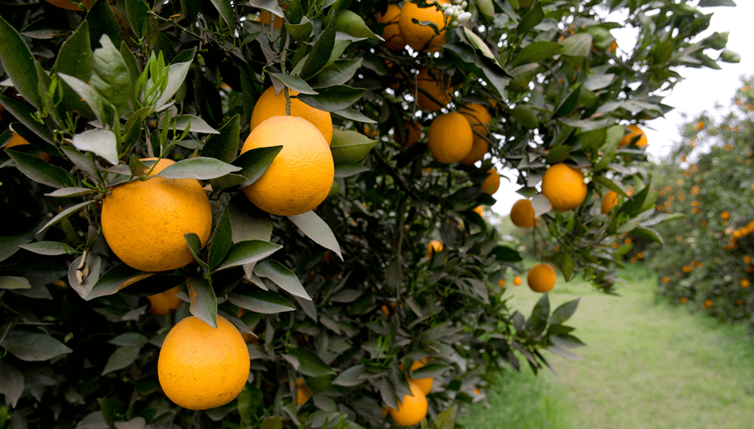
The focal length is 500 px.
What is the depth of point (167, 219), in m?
0.358
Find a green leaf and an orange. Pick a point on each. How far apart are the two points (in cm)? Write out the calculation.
Green leaf: at (198, 169), depth: about 34.5 cm
Orange: at (156, 220), depth: about 35.5 cm
Gap across the image: about 4.9 cm
Depth gap = 35.5 - 34.5 = 1.0 cm
Straight-line distance = sqrt(gap across the image^2 + depth gap^2) = sqrt(4.9^2 + 1.0^2) = 5.0 cm
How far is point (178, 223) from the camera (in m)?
0.364
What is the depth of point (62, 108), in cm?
34.2
